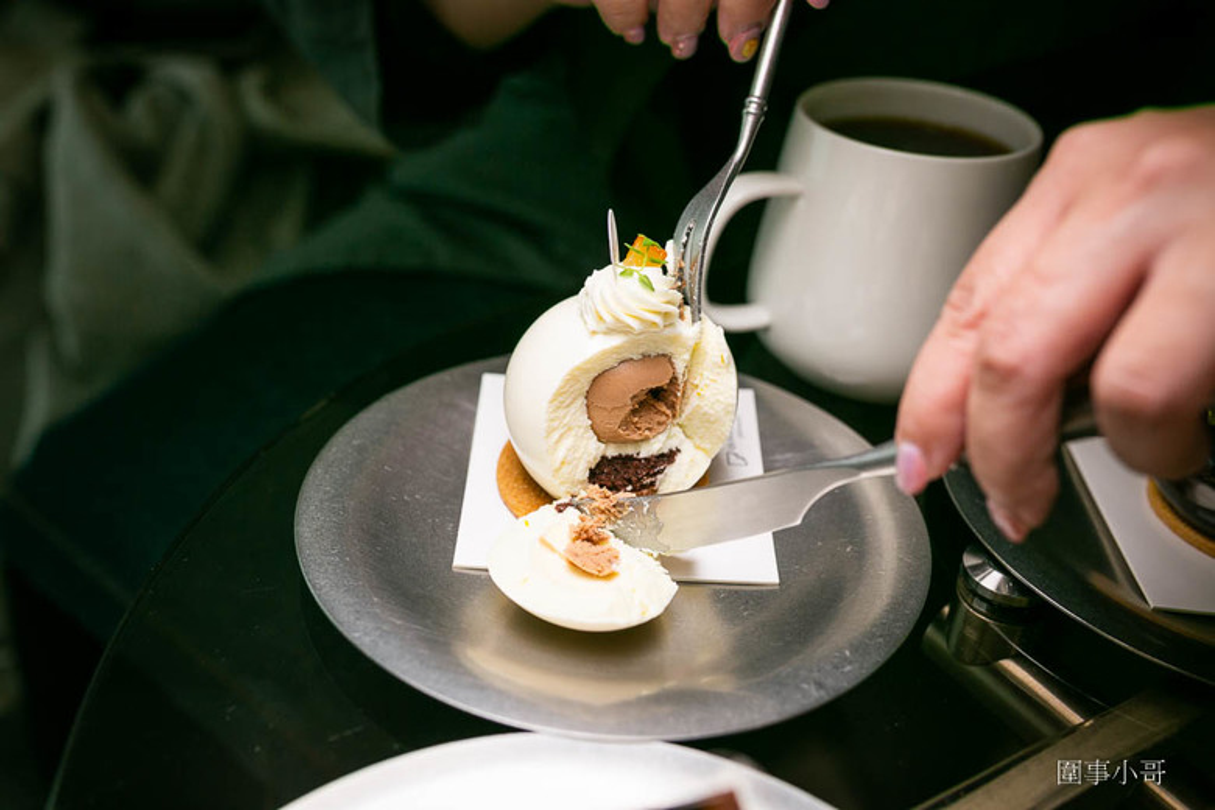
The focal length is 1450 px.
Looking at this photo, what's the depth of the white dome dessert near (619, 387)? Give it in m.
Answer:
Depth: 0.431 meters.
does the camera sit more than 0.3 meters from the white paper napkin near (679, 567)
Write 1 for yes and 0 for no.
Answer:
1
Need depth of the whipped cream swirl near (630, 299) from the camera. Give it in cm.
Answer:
Maybe 41.6 centimeters.
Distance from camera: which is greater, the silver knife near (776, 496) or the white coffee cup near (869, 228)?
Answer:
It would be the white coffee cup.
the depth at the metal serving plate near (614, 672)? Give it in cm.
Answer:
I'd estimate 36.7 centimeters.
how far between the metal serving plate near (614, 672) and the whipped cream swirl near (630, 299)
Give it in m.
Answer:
Approximately 0.110 meters.
